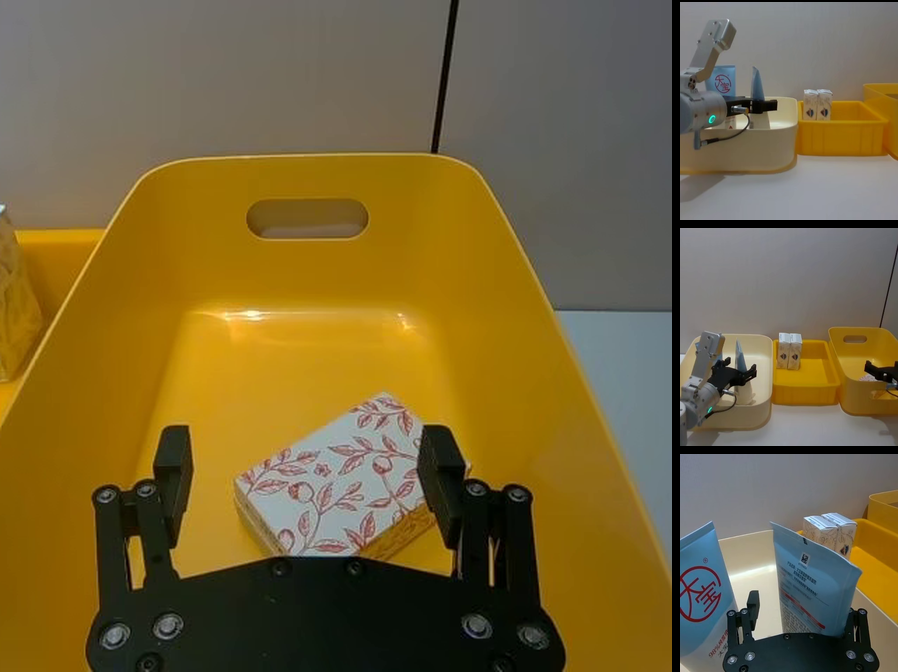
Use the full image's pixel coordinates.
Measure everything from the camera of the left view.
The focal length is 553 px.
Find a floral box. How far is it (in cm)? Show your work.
Location: (340, 481)
Edge pixels: (311, 433), (373, 543)
Apparent size = sqrt((373 - 311)**2 + (543 - 433)**2) = 126 px
True size ~ 6.2 cm
Distance = focal length * true size / apparent size = 553 * 6.2 / 126 = 27.2 cm
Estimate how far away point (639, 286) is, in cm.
38.5
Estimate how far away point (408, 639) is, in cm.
10.5
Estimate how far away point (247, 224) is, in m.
0.372
